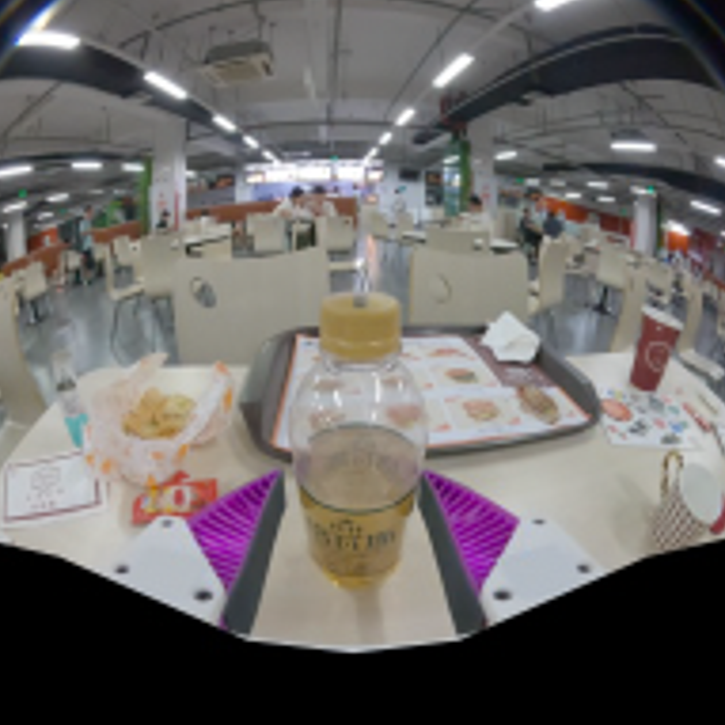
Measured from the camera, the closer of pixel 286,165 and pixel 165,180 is pixel 165,180.
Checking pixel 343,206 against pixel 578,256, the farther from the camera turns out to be pixel 343,206.
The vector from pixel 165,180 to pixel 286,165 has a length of 9.3 feet.
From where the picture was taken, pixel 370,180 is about 22.3 feet away.
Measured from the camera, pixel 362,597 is 0.6 feet away.
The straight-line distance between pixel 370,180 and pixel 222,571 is 26.0 feet.
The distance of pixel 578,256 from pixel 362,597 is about 16.9 feet.
